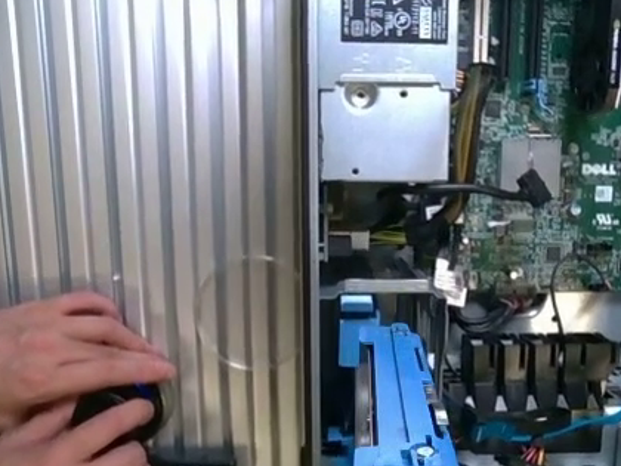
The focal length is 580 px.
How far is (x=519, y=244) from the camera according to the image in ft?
1.427

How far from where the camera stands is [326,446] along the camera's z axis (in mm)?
354

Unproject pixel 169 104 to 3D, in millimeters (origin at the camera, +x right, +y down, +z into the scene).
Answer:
(-106, -97, 462)

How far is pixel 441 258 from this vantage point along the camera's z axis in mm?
383

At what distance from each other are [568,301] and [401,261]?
15.1 centimetres

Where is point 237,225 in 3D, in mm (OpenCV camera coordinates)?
(-57, -5, 468)

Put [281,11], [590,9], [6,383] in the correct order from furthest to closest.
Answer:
[281,11]
[6,383]
[590,9]

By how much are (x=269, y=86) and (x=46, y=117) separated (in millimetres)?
172

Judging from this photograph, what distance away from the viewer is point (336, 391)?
0.350m

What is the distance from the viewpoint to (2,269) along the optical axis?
1.562ft

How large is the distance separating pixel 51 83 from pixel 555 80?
1.244ft

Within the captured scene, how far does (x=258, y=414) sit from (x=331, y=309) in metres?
0.208

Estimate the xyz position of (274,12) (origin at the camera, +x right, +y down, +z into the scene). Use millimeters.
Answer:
(-26, -164, 453)

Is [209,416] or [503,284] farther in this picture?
[209,416]

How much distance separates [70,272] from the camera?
18.89 inches

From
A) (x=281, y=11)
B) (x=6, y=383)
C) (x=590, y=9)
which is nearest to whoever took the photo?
(x=590, y=9)

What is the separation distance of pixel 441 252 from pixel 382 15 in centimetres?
16.4

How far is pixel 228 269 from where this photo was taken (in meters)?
0.471

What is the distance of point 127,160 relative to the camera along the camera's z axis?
0.467 meters

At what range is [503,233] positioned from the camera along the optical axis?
0.432 metres

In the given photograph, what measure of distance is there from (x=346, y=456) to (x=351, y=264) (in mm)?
118

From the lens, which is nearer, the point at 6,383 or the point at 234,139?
the point at 6,383

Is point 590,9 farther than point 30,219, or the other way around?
point 30,219
